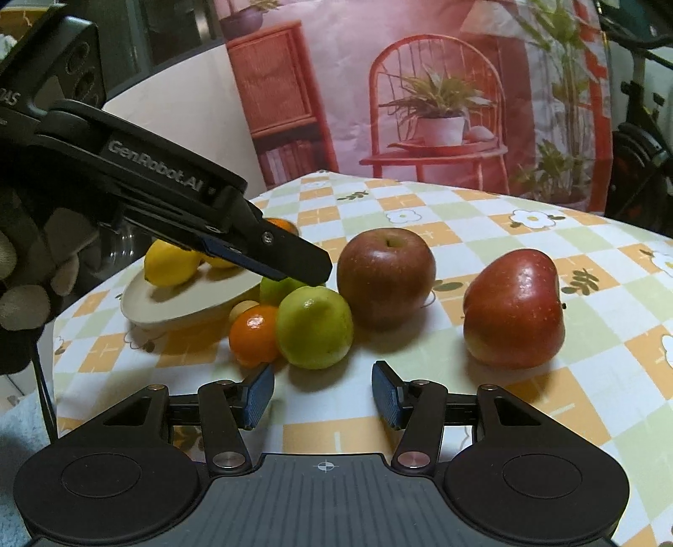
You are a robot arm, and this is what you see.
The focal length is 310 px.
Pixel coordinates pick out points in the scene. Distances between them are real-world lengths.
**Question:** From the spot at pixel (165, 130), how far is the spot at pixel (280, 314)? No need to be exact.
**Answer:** ~1221 millimetres

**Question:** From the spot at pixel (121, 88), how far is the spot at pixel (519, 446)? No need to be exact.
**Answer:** ~1603 millimetres

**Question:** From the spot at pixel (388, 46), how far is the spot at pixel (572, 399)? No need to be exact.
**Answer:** ~865 millimetres

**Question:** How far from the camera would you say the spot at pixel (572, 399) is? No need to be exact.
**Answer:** ~120 millimetres

